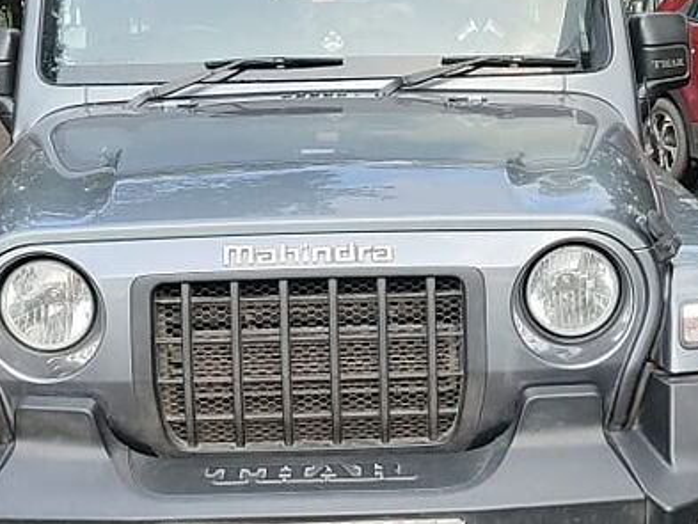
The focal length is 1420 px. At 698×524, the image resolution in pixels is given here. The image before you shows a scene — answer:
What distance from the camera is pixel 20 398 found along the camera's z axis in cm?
277

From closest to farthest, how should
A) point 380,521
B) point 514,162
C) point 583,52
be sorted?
point 380,521, point 514,162, point 583,52

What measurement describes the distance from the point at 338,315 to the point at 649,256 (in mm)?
627

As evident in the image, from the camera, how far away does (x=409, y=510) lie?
2602 mm

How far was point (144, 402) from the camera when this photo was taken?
277cm

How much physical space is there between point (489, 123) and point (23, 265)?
1.28 meters

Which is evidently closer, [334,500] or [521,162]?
[334,500]

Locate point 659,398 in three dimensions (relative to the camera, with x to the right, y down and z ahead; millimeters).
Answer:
(598, 263, 2715)

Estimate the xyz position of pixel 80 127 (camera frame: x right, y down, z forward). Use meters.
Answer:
(-0.69, -0.35, 3.68)

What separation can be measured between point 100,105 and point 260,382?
1.43 meters

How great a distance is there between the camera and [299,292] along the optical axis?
2.75 m

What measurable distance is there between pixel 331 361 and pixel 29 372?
0.59 m

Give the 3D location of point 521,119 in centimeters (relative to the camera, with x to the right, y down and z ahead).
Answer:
(44, -36, 361)

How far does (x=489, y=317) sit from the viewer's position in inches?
108

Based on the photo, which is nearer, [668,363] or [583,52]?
[668,363]

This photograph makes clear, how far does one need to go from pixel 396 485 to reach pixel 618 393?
47 cm

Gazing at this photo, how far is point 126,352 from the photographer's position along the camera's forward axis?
2.75 metres

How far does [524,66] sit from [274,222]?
1.49 meters

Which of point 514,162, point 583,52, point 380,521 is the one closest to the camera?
point 380,521

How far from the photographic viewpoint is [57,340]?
9.13ft

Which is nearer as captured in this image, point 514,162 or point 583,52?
point 514,162

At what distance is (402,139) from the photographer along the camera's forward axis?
330 centimetres

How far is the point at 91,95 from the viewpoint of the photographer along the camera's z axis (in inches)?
156
